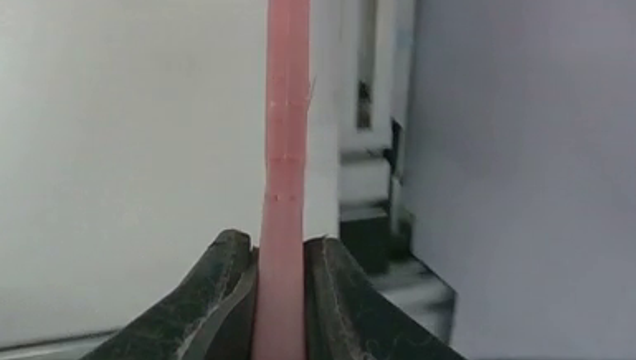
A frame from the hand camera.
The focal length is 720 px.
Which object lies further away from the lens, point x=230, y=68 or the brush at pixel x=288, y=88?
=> Point x=230, y=68
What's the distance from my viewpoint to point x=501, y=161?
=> Roughly 317 mm
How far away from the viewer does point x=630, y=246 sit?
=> Roughly 243 mm
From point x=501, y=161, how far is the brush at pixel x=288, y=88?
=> Roughly 182 mm
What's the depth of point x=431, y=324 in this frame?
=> Roughly 409 mm
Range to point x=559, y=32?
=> Roughly 263 mm
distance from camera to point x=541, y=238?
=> Roughly 298 mm
